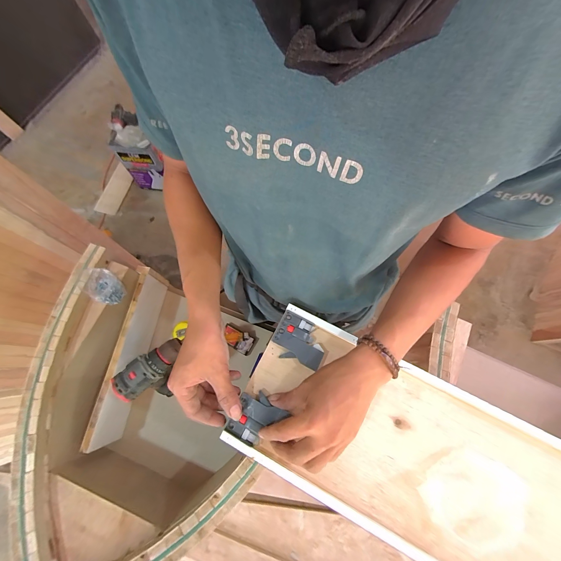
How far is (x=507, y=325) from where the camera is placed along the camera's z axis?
1508 mm

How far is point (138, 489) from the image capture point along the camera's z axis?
1.861ft

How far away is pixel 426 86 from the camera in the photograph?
14.0 cm

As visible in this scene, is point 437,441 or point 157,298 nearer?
point 437,441

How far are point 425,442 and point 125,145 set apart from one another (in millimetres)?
1750

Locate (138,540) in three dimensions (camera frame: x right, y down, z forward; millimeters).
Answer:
(-255, 469, 462)

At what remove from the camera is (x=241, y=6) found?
137 millimetres

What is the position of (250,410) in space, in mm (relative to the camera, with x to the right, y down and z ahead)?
(-39, 172, 340)

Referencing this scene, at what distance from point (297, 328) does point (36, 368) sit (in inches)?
22.20

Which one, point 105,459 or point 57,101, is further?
point 57,101

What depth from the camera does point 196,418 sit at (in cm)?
32.0

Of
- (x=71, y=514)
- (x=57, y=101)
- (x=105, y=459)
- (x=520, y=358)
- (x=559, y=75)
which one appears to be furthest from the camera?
(x=57, y=101)

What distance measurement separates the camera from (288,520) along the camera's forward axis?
1.181 m

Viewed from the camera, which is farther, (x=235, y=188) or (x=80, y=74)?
(x=80, y=74)

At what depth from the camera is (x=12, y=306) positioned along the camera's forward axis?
649 millimetres

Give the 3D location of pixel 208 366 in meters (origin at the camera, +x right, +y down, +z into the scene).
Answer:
(-0.086, 0.102, 0.303)

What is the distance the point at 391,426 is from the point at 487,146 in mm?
328

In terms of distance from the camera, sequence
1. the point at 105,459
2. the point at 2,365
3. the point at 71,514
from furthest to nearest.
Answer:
the point at 2,365
the point at 105,459
the point at 71,514

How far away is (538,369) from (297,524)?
1507mm

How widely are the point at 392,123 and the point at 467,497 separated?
0.383 metres

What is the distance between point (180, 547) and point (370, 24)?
67.1cm

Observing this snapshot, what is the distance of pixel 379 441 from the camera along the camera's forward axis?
0.332 metres

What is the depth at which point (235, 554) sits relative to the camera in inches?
43.78
